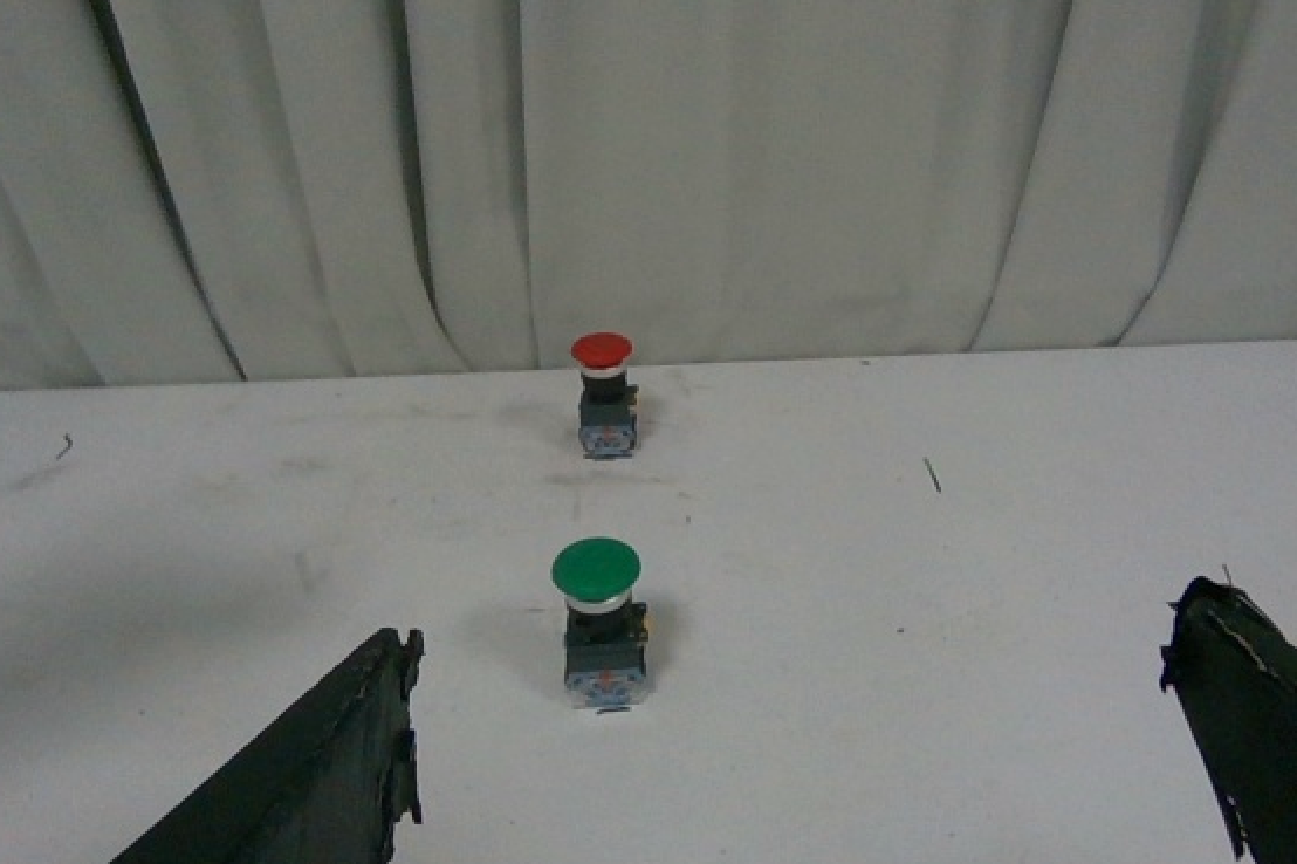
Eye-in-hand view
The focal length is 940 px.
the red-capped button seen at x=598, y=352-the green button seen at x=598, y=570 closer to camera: green button
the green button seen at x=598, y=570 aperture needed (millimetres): 36
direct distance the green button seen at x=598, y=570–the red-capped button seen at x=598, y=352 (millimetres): 202
